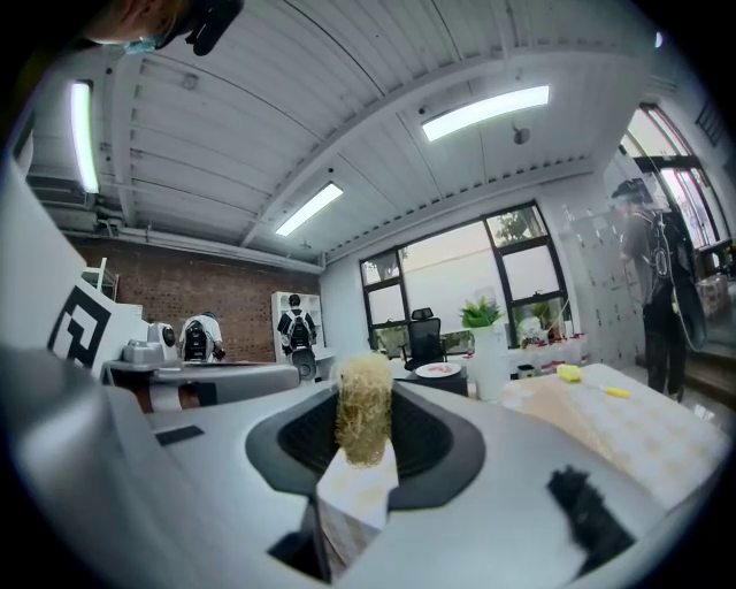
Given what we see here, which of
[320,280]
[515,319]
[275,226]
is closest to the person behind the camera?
[515,319]

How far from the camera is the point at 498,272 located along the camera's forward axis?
2.420m

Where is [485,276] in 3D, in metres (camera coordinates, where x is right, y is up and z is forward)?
(1.919, 0.333, 2.564)

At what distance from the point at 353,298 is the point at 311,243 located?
152.3 centimetres

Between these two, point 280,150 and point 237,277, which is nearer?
point 280,150

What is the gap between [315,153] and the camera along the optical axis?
4.780ft

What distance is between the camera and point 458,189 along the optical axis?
2357mm

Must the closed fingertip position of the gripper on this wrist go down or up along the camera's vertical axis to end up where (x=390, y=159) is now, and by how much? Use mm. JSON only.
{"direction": "up", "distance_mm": 1725}

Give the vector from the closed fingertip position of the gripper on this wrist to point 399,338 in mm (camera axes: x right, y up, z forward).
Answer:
(598, -808, 3334)

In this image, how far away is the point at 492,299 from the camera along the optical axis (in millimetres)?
2011

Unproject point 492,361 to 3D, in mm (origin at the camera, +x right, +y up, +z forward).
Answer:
(384, -205, 460)

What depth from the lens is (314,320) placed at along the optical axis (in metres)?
3.738

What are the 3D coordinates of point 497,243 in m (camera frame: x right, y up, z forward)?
(2.111, 0.889, 2.441)

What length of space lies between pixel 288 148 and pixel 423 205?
88.91 inches

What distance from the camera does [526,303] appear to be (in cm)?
214.4

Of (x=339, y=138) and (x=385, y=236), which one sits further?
(x=385, y=236)

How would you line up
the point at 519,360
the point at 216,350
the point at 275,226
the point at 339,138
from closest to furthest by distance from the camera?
the point at 339,138 < the point at 216,350 < the point at 519,360 < the point at 275,226

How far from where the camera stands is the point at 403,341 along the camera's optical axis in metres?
3.393

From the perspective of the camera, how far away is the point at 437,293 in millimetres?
3040

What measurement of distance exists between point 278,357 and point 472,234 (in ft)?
13.762

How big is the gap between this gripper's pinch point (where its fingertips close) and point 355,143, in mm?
2221

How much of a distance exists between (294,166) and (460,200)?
8.180 ft

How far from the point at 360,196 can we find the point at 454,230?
1806 millimetres

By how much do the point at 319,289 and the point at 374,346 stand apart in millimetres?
2020

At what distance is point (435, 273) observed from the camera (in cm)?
308.2

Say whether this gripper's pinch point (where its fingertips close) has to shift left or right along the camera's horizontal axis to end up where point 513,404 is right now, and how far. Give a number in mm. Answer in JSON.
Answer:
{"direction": "right", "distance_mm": 432}

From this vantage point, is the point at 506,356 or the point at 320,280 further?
the point at 320,280
